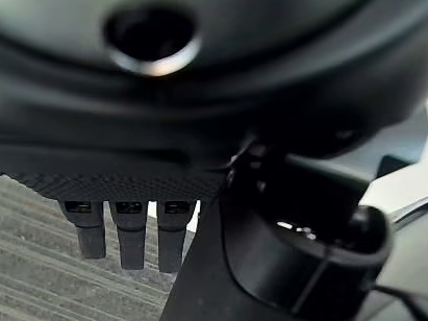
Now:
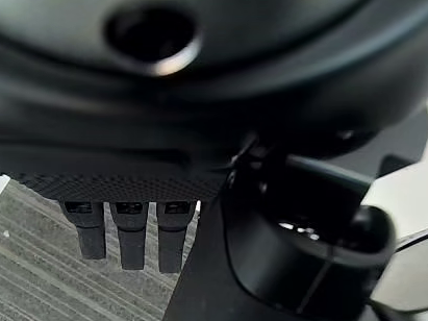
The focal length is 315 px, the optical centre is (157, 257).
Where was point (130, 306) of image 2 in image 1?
out of view
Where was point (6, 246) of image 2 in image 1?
out of view
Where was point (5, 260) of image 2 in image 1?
out of view
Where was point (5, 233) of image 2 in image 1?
out of view
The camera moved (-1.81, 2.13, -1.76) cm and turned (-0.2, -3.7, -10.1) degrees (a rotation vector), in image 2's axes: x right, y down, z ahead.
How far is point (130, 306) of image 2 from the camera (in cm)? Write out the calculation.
Same point in image 1: out of view, so can't triangulate
Estimated depth ≈ 60.6 cm
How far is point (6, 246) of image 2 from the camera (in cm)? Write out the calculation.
Same point in image 1: out of view, so can't triangulate
Estimated depth ≈ 62.5 cm
